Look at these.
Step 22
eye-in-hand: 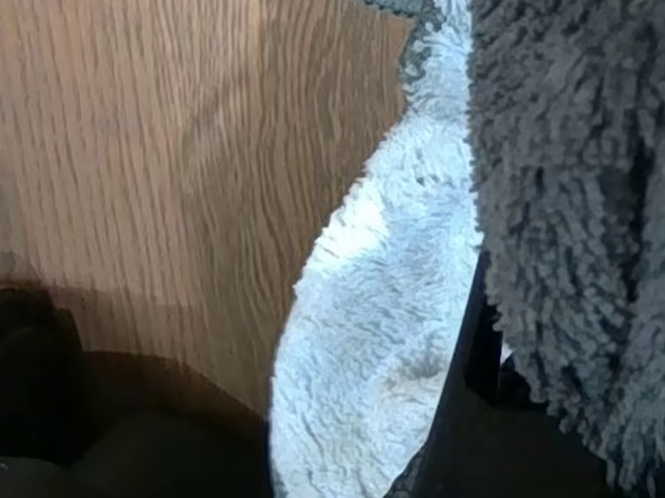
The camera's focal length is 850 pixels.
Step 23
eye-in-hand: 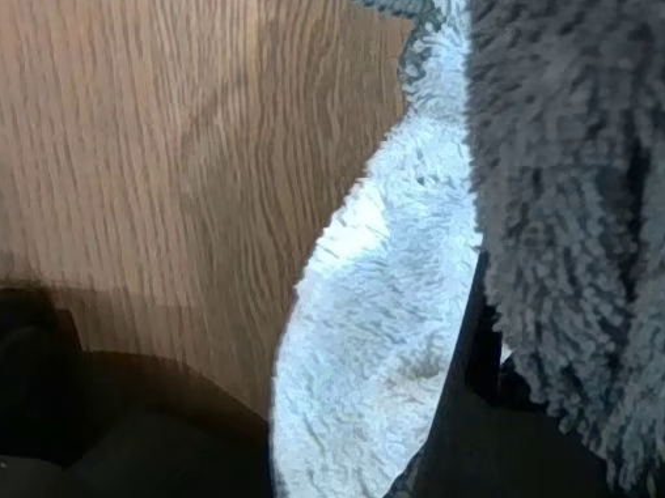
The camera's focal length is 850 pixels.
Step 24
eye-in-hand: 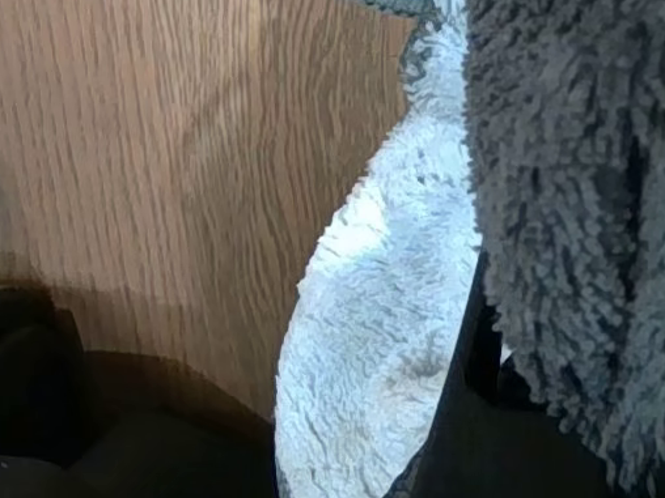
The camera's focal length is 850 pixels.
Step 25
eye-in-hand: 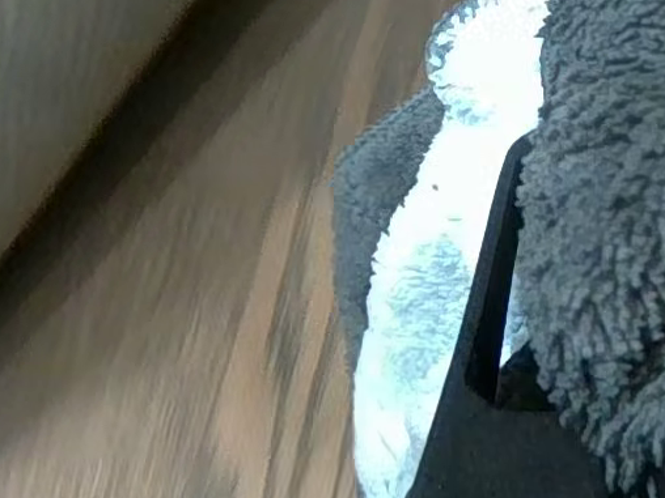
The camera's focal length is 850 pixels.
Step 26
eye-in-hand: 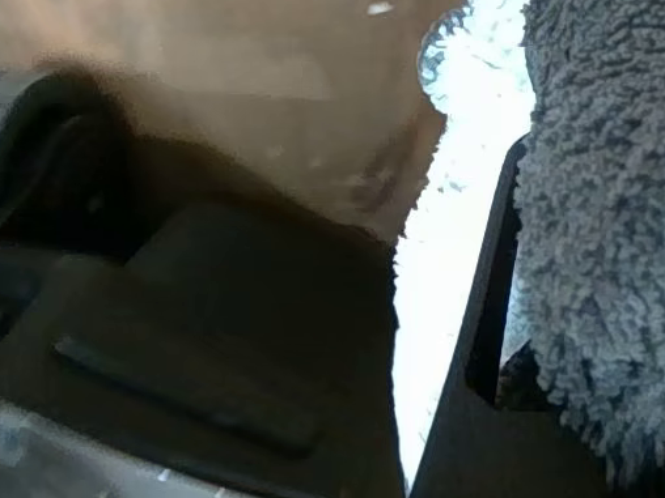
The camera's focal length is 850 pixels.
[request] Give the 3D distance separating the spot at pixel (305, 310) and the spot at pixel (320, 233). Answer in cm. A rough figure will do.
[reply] I get 11 centimeters.
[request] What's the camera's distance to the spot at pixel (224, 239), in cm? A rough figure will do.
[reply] I'd estimate 50 centimeters.
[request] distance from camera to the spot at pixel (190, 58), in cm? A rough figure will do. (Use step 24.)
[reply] Estimated at 45 centimeters.
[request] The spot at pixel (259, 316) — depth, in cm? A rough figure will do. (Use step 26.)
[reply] Maybe 44 centimeters.
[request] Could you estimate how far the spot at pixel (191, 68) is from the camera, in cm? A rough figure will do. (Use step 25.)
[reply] That's 25 centimeters.
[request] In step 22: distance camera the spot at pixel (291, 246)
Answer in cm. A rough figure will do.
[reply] 47 centimeters or so.
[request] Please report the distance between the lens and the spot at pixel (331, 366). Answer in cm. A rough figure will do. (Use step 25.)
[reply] Close to 21 centimeters.
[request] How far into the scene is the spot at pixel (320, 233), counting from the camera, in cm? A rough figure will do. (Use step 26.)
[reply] It's about 56 centimeters away.
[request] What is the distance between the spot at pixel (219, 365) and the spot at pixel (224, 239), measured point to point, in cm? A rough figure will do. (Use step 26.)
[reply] Approximately 13 centimeters.
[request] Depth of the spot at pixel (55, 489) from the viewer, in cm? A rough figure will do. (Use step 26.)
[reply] Maybe 38 centimeters.
